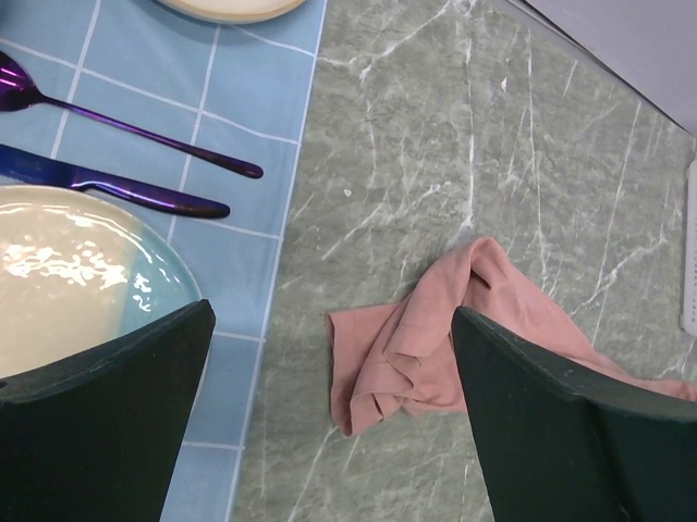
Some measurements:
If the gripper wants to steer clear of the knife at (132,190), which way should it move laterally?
Right

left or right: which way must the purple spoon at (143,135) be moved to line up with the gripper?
Right

